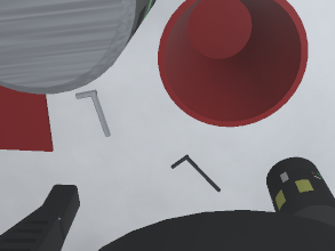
What depth would a depth sensor at the camera report for the hex key at pixel x=198, y=169?
(A) 54.2 cm
(B) 26.7 cm
(B) 26.7 cm
How long would a straight line from pixel x=280, y=8 to pixel x=312, y=165 be?
(A) 10.1 cm
(B) 15.2 cm
(C) 6.7 cm
(D) 4.5 cm
(B) 15.2 cm
distance camera pixel x=301, y=76
(A) 22.9 cm
(B) 10.0 cm
(C) 15.1 cm
(D) 34.7 cm
(C) 15.1 cm
Depth to the cup at pixel x=232, y=54, please.
(A) 12.0 cm
(B) 22.1 cm
(B) 22.1 cm
Between the hex key at pixel x=198, y=169 and the cup at pixel x=232, y=54, how far is it?
(A) 2.5 cm
(B) 4.9 cm
(C) 9.6 cm
(D) 18.6 cm
(C) 9.6 cm
